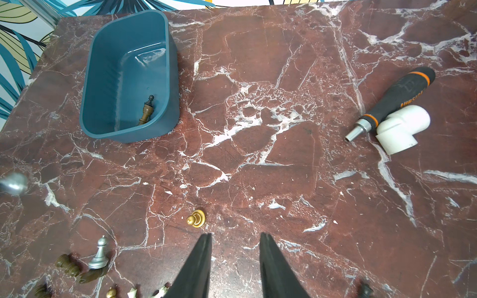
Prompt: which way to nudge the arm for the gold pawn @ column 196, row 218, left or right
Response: Left

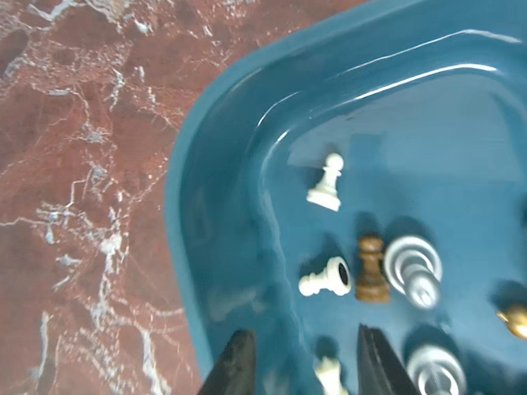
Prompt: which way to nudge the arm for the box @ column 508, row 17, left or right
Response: Right

